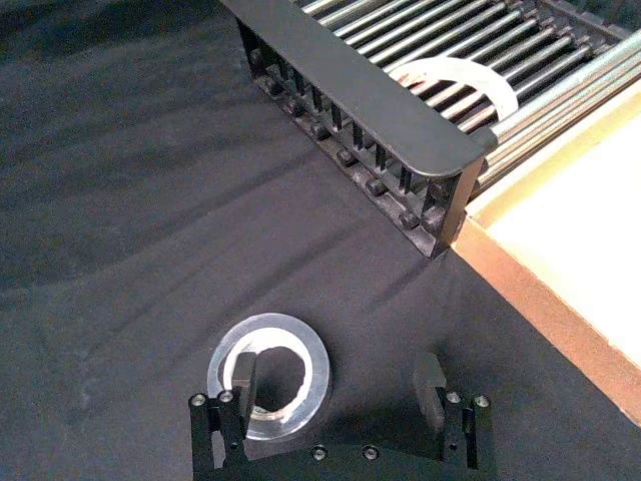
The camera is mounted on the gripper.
### camera to the silver tape at pixel (269, 374) longer than camera to the spot at pixel (153, 132)? True or false?
false

### How far back from the spot at pixel (515, 364) is the table at pixel (120, 230) along the optical axis in mm? A rough figure will do.
The distance from the camera to the table at pixel (120, 230) exceeds that to the spot at pixel (515, 364) by 72 millimeters.

### How far off is the table at pixel (120, 230) from the silver tape at pixel (269, 374) in mm? A rough figure will do.
The straight-line distance between the silver tape at pixel (269, 374) and the table at pixel (120, 230) is 150 millimeters.

### Ranking the spot at pixel (24, 269) and the spot at pixel (402, 381) by distance from the camera, which comes out farther?
Of the two, the spot at pixel (24, 269) and the spot at pixel (402, 381), the farther is the spot at pixel (24, 269).

### Where along the depth axis is the spot at pixel (107, 179), counting from the camera in mm? A rough figure will do.
Seen from the camera, the spot at pixel (107, 179) lies at a depth of 298 millimeters.

### Work out how far the spot at pixel (342, 295) is from the camera's viewpoint. Answer in mm. A rough figure will do.
The depth of the spot at pixel (342, 295) is 231 millimeters.

